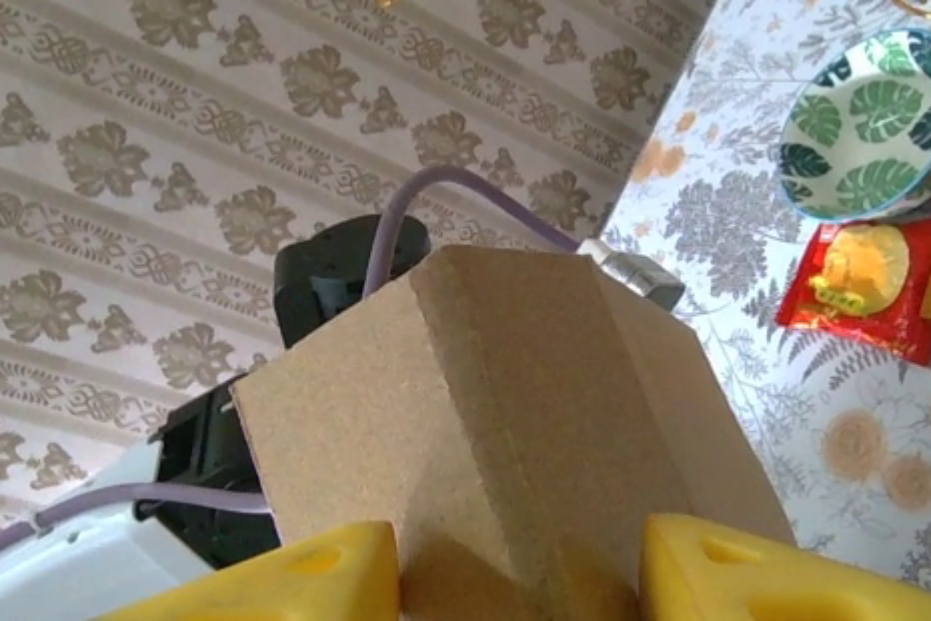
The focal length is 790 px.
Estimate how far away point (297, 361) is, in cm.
11.6
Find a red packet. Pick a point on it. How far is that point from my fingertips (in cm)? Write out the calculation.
Where the fingertips would meet: at (520, 553), depth ≈ 9.3 cm
Red packet: at (857, 287), depth ≈ 46.2 cm
Forward = object depth - fingertip depth = 46.2 - 9.3 = 36.9 cm
Right of the fingertips ≈ 20.5 cm
Down from the fingertips ≈ -1.7 cm
Total distance = √(forward² + right² + down²) = √(36.9² + 20.5² + (-1.7)²) = 42.2 cm
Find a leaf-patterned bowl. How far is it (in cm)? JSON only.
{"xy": [875, 127], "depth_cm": 49.6}
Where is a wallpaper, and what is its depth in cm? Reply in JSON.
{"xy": [137, 75], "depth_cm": 65.8}
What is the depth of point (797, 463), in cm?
47.0
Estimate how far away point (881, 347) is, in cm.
45.1
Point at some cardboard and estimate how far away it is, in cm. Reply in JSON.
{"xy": [507, 405], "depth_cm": 9.4}
